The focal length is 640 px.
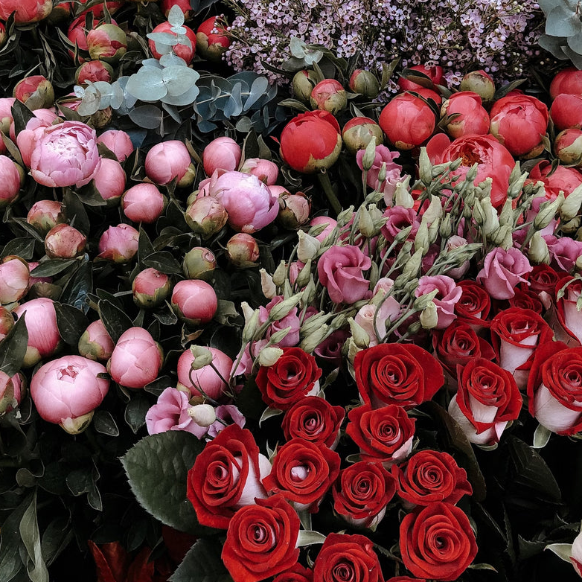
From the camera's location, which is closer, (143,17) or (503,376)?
(503,376)

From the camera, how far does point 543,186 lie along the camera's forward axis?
2.23ft

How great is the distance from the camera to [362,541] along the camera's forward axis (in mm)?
482

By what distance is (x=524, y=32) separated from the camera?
93 centimetres

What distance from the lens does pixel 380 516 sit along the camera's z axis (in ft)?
1.64

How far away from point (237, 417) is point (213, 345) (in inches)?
4.2

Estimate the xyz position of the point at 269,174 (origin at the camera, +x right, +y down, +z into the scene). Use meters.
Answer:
(-0.03, -0.14, 0.76)

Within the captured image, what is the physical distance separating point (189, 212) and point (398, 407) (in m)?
0.30

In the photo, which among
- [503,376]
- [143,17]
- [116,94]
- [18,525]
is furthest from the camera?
[143,17]

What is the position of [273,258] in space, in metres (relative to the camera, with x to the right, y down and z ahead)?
(-0.02, -0.04, 0.78)

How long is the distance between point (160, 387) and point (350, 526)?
8.6 inches

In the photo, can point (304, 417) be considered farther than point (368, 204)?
No

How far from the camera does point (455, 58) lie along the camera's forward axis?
2.90ft

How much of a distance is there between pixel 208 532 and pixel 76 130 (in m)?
0.42

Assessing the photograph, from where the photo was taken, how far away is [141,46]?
869 millimetres

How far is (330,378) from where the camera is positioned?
0.57 metres

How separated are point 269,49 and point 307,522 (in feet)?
2.04

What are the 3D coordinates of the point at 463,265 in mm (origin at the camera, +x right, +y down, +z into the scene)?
(162, -25, 614)

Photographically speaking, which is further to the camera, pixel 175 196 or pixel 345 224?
pixel 175 196

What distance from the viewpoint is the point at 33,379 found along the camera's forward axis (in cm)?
59

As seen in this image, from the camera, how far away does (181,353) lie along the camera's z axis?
664 millimetres

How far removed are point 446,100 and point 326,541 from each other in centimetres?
59

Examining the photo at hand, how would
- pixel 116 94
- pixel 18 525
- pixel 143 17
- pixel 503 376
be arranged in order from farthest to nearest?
pixel 143 17 → pixel 116 94 → pixel 18 525 → pixel 503 376
